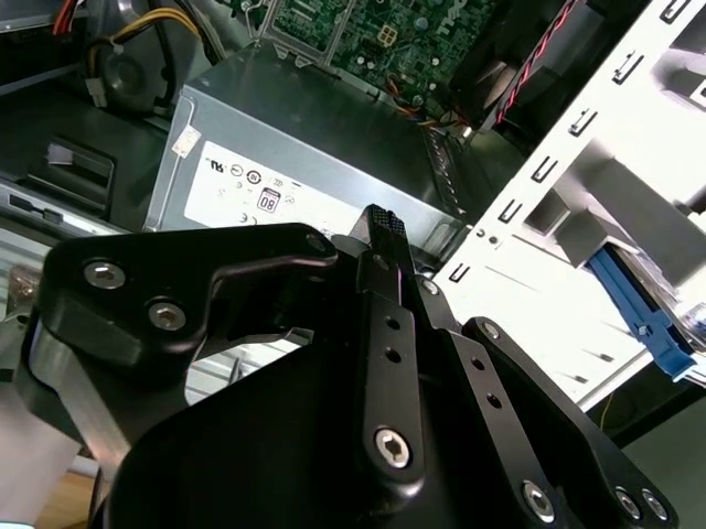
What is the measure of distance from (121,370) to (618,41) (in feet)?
0.589

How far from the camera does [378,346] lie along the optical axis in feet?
0.276

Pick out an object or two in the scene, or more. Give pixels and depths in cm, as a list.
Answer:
- power supply (309, 143): 19.3 cm

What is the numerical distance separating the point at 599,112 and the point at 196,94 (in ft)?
0.524

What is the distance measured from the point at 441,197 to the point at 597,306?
0.304 m

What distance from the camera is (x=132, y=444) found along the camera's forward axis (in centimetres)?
6.1

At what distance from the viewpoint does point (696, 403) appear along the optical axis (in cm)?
159.5

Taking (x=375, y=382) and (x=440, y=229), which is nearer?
(x=375, y=382)

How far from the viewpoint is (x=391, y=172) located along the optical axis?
8.42 inches

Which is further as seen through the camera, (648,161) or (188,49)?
(648,161)

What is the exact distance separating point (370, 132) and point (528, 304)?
10.98 inches

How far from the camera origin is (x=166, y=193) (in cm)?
20.7

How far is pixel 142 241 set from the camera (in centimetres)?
8.5

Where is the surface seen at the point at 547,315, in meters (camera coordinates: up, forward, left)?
(-0.054, 0.443, -0.200)

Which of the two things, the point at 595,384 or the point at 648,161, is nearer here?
the point at 648,161

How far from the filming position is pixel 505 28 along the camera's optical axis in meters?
0.207

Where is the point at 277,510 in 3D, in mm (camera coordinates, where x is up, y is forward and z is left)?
(-33, 57, 10)

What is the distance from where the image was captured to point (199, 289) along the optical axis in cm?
8.0
